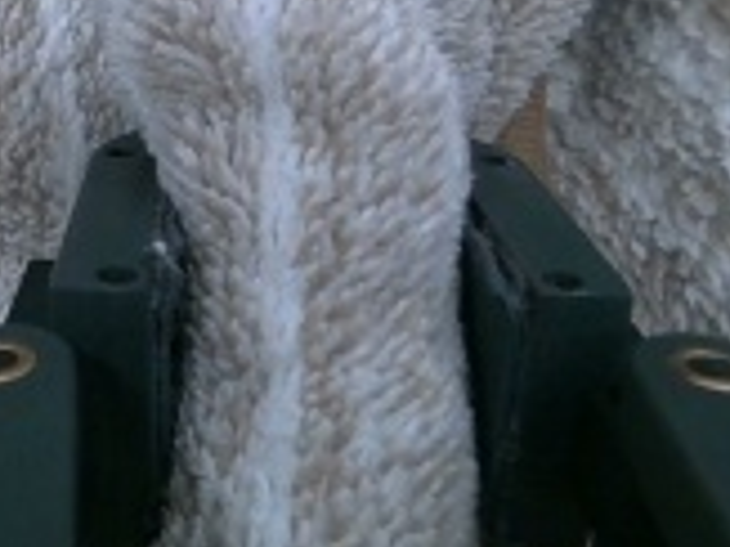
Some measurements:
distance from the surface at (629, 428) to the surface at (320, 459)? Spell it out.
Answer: twenty-three millimetres
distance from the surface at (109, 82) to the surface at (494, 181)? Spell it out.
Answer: thirty-nine millimetres
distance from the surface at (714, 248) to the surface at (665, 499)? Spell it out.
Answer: forty-one millimetres
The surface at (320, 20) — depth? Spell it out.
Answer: eighty-one millimetres
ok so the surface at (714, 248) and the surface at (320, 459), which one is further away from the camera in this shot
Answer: the surface at (714, 248)
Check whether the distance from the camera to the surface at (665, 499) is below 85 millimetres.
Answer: yes
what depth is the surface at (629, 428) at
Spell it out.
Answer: seventy-one millimetres
